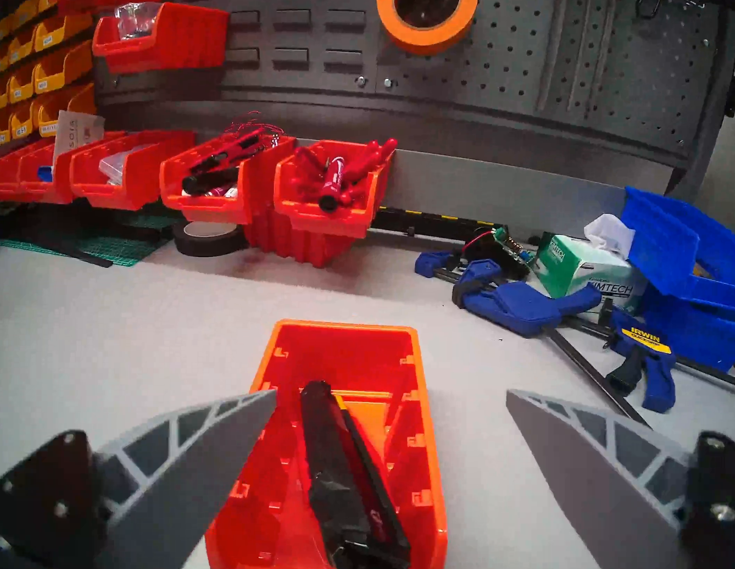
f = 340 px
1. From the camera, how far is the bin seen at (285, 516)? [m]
around 0.195 meters
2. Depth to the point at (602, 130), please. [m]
around 0.405 meters
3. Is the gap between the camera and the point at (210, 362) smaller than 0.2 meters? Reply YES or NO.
NO
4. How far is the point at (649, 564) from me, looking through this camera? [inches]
around 1.7 inches
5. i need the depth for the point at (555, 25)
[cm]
around 34.9 centimeters
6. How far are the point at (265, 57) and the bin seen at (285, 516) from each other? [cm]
around 53.3 centimeters
